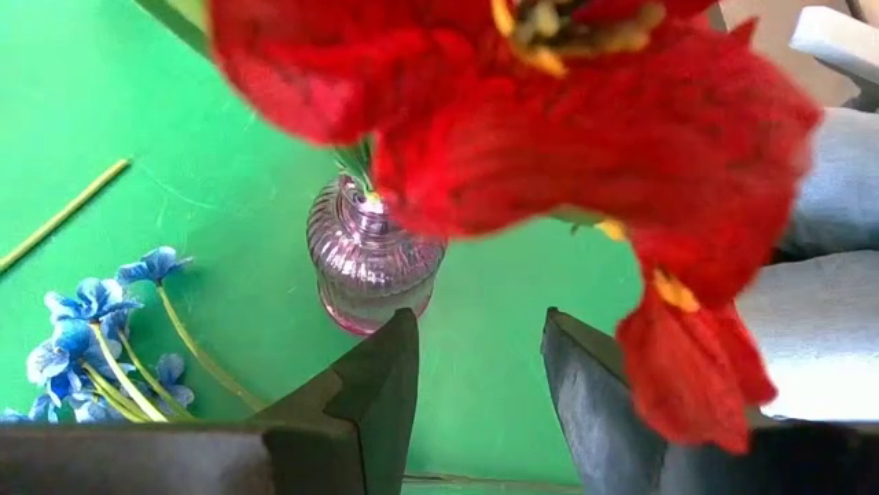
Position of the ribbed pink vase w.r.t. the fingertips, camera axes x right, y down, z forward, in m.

(-0.036, -0.015, 0.064)

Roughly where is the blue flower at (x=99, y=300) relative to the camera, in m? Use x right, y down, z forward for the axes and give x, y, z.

(-0.148, 0.021, 0.190)

